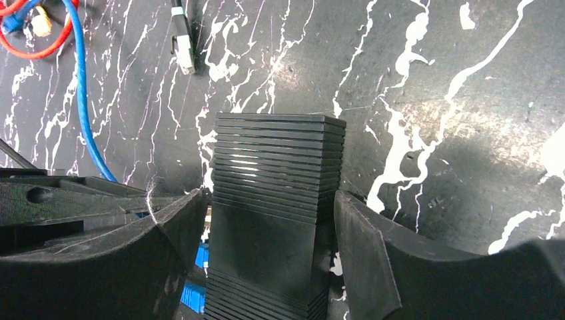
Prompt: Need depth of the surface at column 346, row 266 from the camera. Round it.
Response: 0.12 metres

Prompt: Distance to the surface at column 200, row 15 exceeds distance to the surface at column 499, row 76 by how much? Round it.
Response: 0.08 metres

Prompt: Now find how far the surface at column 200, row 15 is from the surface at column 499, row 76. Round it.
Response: 0.18 metres

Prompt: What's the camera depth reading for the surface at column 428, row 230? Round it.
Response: 0.13 metres

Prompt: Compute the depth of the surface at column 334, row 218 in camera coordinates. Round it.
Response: 0.14 metres

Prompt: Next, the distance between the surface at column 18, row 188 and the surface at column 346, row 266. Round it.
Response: 0.16 metres

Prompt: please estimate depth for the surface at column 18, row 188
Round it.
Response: 0.14 metres

